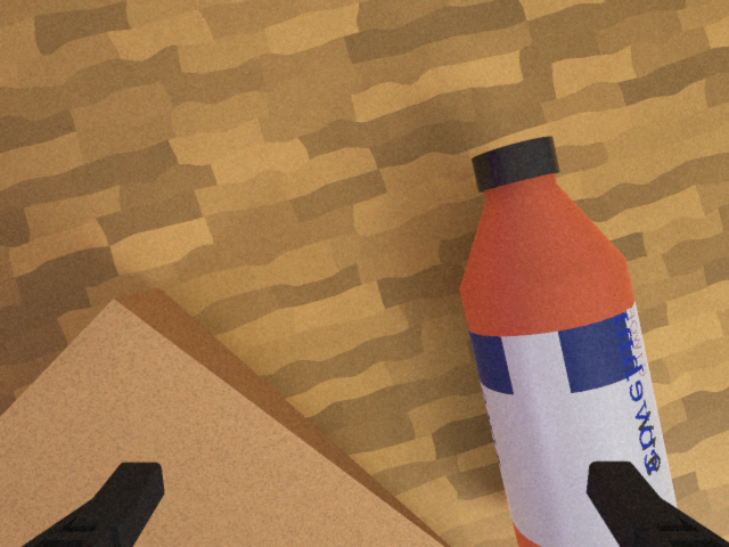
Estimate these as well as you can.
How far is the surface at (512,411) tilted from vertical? 29°.
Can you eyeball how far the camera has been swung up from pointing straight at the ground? 6°.
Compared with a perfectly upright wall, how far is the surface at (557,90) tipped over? 90°.
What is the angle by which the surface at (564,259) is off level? 29°.
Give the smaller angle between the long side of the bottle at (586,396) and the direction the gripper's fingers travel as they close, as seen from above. 77°.
